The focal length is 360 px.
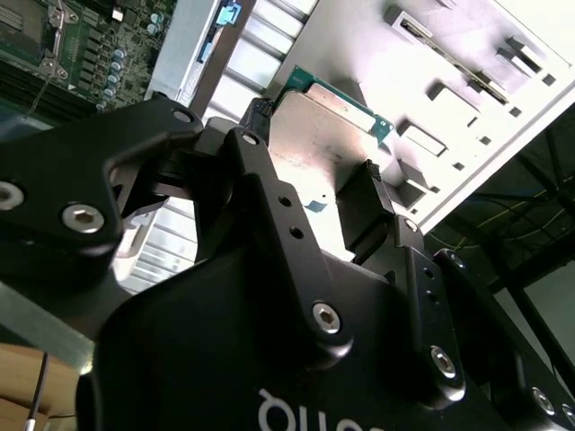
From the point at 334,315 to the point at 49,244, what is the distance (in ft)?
0.169

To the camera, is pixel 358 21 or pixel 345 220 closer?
pixel 345 220

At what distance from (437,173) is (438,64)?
13.5cm

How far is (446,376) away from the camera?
7.2 cm

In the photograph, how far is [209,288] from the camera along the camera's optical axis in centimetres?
7.1

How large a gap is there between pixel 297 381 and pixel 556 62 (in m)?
0.427

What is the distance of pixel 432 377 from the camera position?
2.77 inches

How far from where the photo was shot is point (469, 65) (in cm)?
34.3

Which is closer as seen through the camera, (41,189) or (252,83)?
(41,189)

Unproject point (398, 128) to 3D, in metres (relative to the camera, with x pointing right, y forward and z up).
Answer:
(0.123, 0.386, 0.093)

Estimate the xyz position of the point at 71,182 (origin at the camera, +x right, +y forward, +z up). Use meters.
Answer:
(-0.041, 0.068, 0.006)

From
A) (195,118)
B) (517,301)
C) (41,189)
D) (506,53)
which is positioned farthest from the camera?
(517,301)

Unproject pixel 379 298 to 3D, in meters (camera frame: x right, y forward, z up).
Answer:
(0.025, 0.093, -0.022)

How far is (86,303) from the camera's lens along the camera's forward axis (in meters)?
0.063

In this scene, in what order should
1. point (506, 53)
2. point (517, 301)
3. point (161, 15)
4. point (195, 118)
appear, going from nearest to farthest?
point (195, 118) → point (161, 15) → point (506, 53) → point (517, 301)

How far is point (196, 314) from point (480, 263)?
1.873 metres

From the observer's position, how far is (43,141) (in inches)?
2.88

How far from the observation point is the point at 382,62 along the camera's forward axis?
0.343m

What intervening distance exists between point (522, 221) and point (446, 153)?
1.406 metres

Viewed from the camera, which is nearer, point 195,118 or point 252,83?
point 195,118

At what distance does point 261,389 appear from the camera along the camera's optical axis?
60mm

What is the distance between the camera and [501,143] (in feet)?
1.323

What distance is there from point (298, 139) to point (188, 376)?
0.107 metres
